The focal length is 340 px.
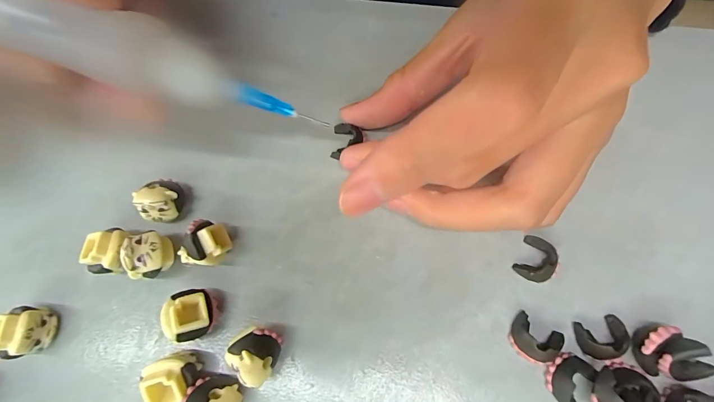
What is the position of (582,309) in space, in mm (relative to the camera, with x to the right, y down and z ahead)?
(79, 38, 120)

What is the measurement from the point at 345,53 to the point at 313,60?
0.61 inches

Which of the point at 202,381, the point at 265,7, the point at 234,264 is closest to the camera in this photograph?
the point at 202,381

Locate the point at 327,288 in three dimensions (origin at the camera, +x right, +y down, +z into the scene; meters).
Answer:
(-0.011, 0.032, 0.126)

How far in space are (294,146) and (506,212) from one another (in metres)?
0.087

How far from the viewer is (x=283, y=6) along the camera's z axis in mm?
163

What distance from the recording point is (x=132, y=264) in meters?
0.116

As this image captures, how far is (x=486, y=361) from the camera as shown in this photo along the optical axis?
4.59 inches

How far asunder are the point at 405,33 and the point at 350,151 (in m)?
0.071

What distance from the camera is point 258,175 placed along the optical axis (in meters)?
0.142

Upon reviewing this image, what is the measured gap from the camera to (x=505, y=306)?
122mm

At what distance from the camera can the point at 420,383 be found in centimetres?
11.5

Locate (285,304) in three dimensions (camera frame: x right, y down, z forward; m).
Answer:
(-0.026, 0.037, 0.124)

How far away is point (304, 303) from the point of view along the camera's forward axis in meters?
0.124

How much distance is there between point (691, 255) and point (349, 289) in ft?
0.410

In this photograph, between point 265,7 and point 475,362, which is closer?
point 475,362

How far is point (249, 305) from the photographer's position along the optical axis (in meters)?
0.125

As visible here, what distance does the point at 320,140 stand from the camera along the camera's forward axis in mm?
146

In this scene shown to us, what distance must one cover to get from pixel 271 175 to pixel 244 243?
0.098ft

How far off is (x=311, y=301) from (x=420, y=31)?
0.129m

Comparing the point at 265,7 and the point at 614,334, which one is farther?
the point at 265,7

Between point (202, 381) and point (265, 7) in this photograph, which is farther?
point (265, 7)

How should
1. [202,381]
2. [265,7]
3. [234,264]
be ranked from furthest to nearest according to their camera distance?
1. [265,7]
2. [234,264]
3. [202,381]
